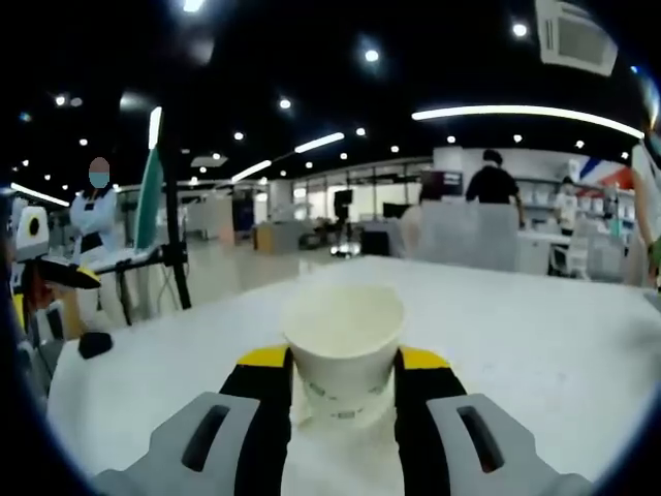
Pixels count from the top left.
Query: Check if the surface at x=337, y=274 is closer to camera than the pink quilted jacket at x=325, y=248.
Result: pink quilted jacket not visible
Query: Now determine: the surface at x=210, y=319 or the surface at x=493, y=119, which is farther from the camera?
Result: the surface at x=493, y=119
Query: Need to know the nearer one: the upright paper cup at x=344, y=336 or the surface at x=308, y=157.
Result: the upright paper cup at x=344, y=336
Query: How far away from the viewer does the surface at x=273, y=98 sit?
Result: 2.61 m
